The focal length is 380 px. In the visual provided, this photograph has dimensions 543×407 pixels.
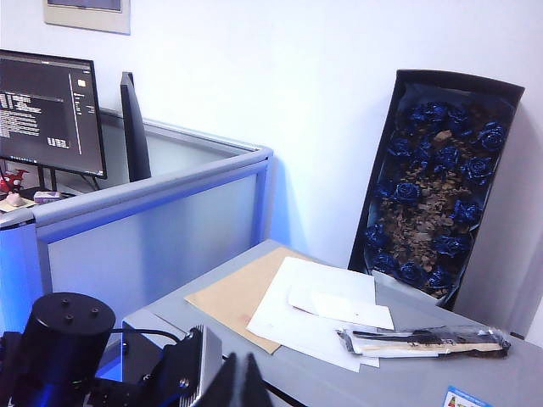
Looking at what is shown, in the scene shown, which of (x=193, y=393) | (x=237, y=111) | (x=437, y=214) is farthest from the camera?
(x=237, y=111)

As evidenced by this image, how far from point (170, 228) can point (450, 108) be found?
1.873 feet

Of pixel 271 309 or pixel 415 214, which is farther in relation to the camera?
pixel 415 214

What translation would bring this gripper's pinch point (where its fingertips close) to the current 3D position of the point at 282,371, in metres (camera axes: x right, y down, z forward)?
(0.015, 0.145, 0.321)

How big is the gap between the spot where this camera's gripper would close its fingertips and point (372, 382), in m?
0.376

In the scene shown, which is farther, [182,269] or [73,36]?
[73,36]

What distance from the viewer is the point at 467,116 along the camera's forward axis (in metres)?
0.716

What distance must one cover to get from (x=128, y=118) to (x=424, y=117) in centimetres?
56.9

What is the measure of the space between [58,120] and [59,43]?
0.369m

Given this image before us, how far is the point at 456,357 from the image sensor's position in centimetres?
47.2

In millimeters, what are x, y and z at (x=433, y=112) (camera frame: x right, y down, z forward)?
(303, -173, 745)

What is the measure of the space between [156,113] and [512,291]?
1033 millimetres

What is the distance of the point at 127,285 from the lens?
0.655m

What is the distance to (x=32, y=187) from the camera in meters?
1.351

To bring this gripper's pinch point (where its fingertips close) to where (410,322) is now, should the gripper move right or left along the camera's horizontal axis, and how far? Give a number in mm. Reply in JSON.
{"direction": "right", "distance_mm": 191}

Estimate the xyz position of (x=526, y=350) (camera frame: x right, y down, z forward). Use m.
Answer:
(0.325, 0.193, 0.501)

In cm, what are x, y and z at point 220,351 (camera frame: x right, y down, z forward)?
(-4.6, 12.3, 31.8)

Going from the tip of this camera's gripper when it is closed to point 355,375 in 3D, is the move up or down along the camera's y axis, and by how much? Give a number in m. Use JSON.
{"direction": "down", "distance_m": 0.152}

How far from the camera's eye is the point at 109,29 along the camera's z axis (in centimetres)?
118.2

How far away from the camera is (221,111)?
1.049 meters

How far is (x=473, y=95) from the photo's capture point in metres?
0.713

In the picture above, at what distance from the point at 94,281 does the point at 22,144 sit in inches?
33.09

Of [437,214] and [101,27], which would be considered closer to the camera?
[437,214]

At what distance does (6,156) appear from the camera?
1.223 meters

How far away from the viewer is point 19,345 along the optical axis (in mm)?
293

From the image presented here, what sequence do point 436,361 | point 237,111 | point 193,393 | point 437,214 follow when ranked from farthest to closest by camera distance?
point 237,111
point 437,214
point 436,361
point 193,393

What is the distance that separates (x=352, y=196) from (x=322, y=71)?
0.298 meters
